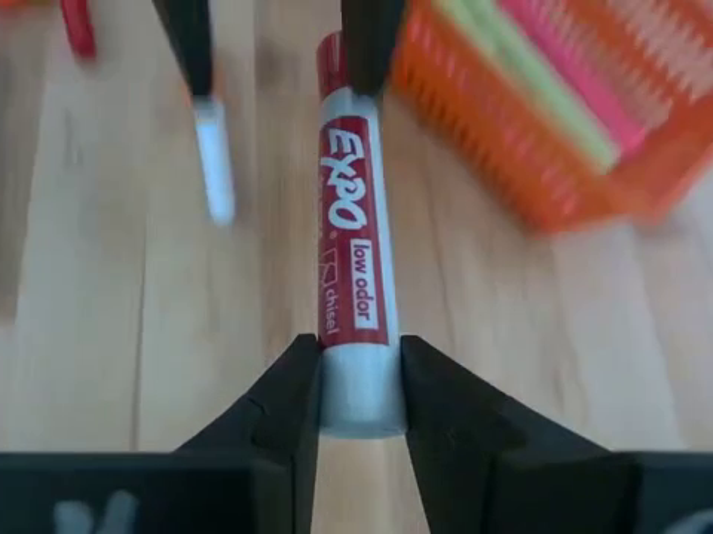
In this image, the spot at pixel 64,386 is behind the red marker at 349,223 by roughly 47 mm.
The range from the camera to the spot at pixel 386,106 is 226 mm.
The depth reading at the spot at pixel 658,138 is 233 mm.
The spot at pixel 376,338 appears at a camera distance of 97 mm.
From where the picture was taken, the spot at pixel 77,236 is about 172 mm away.
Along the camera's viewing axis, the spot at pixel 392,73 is 225 mm out.
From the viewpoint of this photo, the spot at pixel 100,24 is 201 mm away.
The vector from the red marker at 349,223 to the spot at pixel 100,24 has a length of 174 mm.
